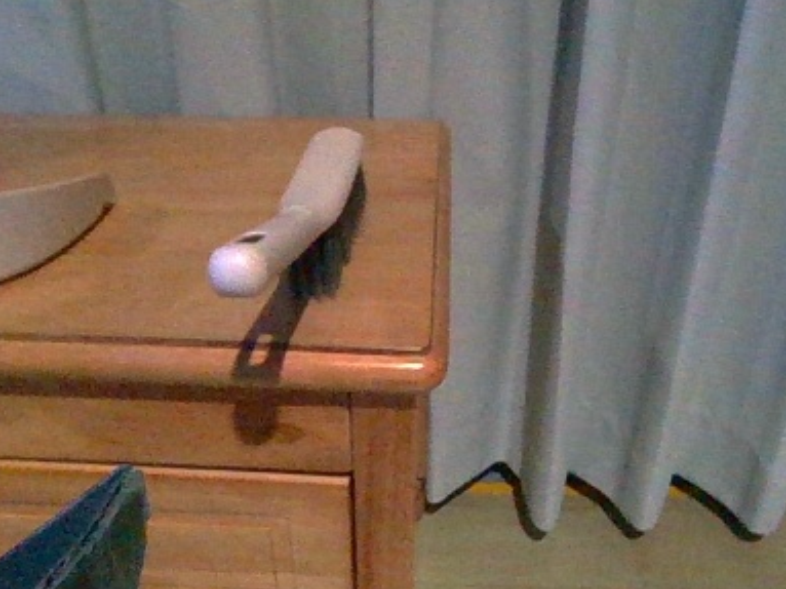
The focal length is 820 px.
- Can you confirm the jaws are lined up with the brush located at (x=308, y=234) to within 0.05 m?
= Nope
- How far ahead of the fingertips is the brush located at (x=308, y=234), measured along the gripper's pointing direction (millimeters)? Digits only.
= 304
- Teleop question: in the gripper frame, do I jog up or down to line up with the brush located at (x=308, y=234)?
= down
